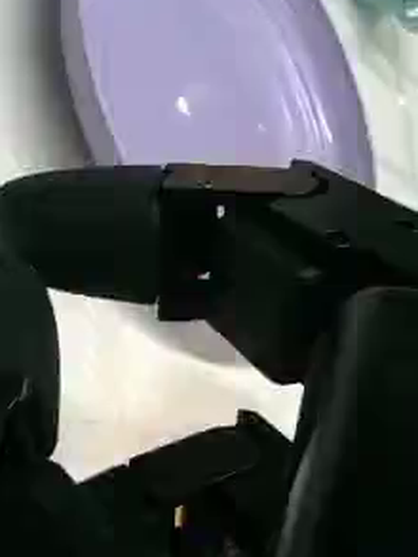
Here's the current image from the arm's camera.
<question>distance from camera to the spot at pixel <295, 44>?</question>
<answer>35.1 cm</answer>
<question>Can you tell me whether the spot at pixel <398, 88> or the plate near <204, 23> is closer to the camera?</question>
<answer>the plate near <204, 23></answer>
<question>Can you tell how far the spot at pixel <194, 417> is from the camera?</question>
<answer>25.8 cm</answer>
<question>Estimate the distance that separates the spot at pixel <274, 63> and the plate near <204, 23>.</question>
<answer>4.7 cm</answer>
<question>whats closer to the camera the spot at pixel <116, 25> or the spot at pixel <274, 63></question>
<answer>the spot at pixel <116, 25></answer>
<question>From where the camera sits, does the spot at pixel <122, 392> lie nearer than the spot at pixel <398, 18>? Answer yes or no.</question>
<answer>yes</answer>
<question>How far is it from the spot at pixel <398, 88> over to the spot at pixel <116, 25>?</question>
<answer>27.5 cm</answer>
